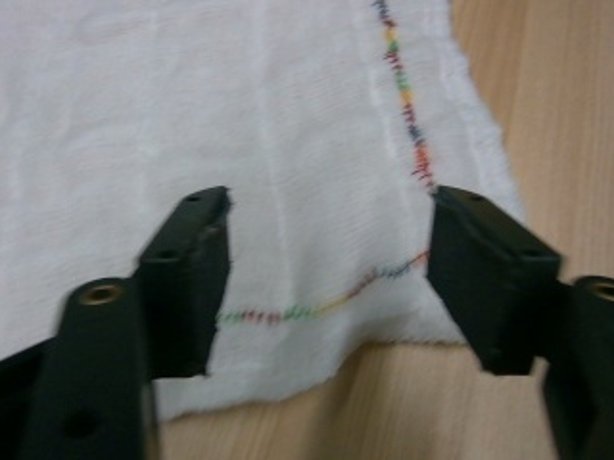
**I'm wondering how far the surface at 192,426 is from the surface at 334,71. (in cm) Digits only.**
14.6

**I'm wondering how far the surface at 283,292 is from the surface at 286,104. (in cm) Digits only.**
8.0

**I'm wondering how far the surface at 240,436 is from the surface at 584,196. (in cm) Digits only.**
14.5

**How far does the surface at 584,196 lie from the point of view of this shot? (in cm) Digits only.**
15.3

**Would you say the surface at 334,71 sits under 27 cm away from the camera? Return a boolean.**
True

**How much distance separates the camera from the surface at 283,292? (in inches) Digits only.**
5.5

